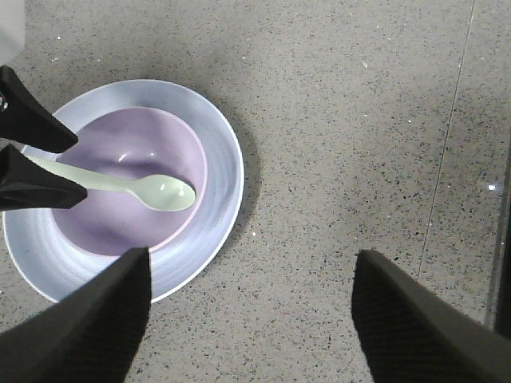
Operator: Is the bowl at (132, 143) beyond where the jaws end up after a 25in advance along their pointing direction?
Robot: No
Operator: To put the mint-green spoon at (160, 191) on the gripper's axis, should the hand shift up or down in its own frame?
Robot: Down
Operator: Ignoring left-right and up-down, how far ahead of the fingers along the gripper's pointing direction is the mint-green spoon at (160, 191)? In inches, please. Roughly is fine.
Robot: 9in
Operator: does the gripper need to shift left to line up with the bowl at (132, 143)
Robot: Yes
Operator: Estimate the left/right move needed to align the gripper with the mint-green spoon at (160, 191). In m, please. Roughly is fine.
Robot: Left by 0.08m
